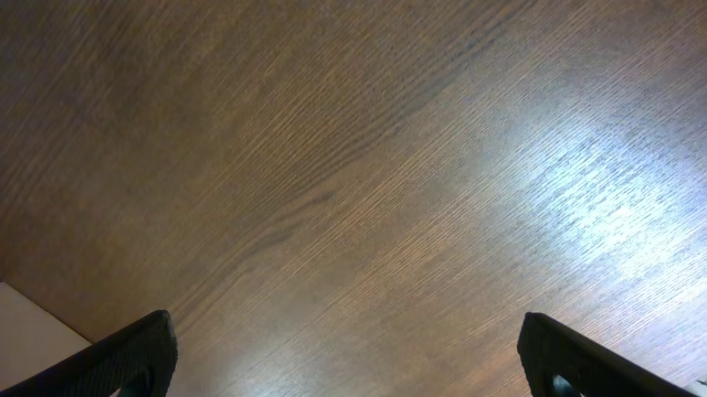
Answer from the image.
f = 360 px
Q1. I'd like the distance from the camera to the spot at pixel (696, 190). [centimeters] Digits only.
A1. 27.2

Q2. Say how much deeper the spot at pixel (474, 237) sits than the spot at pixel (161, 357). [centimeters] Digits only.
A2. 20.2

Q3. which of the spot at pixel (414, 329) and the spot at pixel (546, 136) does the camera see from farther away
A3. spot at pixel (414, 329)

